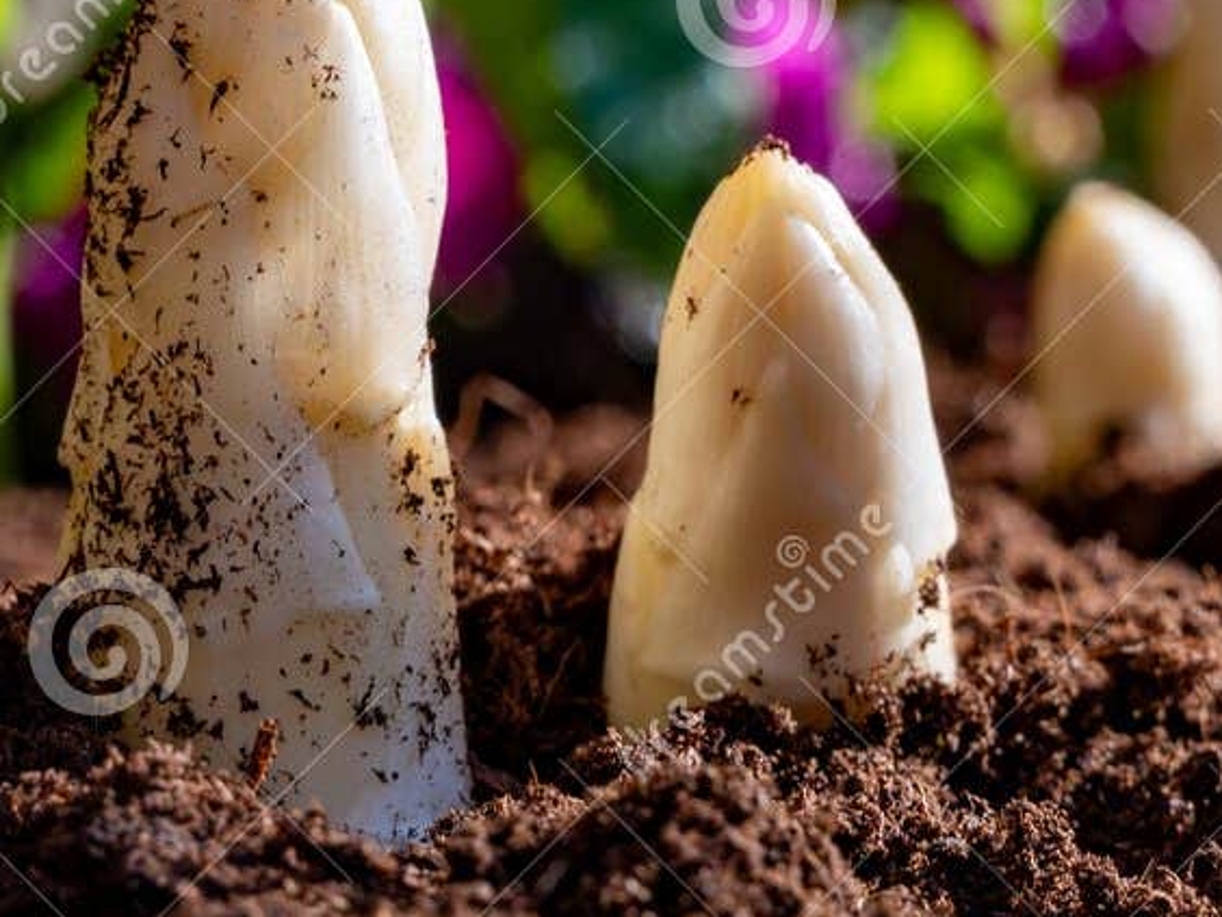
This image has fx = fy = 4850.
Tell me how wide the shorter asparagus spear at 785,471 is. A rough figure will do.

17mm

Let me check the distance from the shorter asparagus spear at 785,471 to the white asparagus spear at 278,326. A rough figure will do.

32mm

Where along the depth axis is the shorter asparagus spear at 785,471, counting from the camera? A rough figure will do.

288mm

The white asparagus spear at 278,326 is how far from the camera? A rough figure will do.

282mm

